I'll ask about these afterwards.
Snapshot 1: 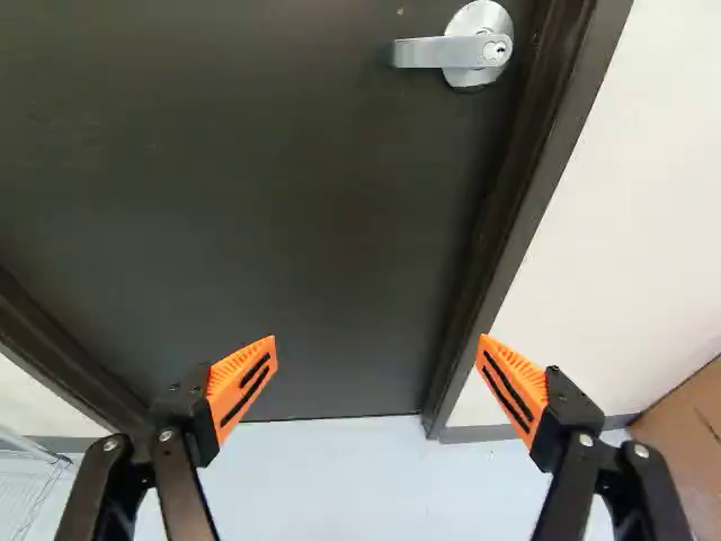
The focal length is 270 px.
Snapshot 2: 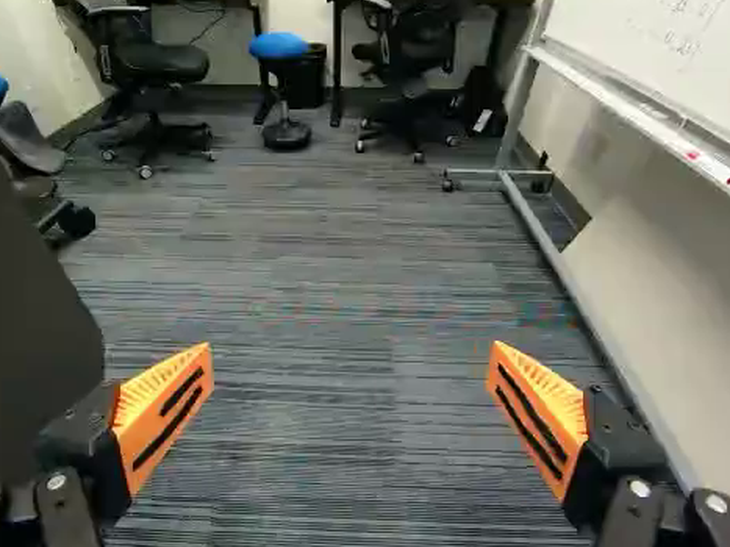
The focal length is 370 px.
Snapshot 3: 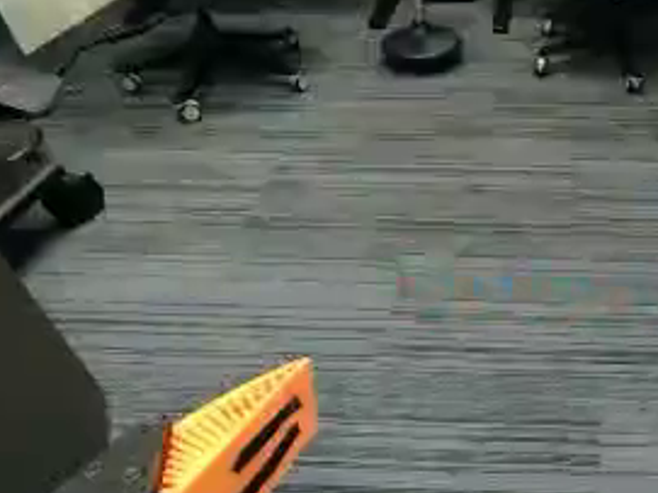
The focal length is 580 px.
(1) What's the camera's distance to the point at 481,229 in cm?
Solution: 148.6
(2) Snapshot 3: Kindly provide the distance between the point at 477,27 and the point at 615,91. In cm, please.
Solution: 79.4
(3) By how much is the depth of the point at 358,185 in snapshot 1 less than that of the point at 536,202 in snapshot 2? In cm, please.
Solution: 152.6
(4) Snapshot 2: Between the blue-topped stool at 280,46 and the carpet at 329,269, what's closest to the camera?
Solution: carpet
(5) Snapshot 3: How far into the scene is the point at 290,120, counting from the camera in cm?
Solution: 209.7
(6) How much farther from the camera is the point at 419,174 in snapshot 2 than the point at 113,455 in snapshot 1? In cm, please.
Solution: 203.7
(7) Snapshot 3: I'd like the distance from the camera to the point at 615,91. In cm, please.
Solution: 191.8
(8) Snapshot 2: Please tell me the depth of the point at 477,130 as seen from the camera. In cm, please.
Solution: 255.1
